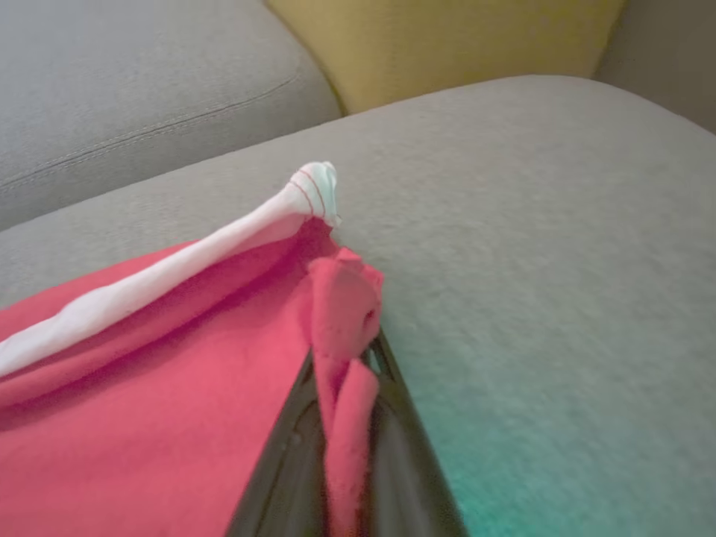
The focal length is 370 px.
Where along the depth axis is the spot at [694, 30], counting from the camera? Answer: ~14.9 in
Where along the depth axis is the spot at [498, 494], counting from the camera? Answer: ~4.0 in
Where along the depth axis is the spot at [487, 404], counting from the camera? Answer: ~4.7 in
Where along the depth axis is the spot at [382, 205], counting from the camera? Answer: ~7.3 in
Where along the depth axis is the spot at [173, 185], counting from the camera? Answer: ~8.8 in
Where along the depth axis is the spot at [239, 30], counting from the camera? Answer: ~16.6 in
